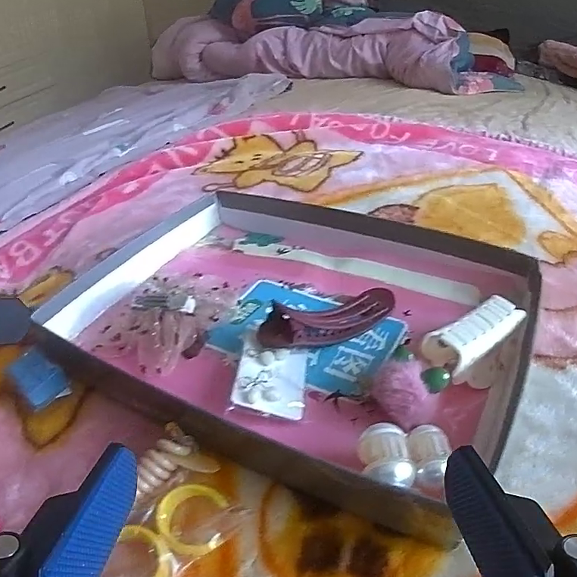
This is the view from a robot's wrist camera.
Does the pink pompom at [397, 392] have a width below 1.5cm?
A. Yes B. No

B

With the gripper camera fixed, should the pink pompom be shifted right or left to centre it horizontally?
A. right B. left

B

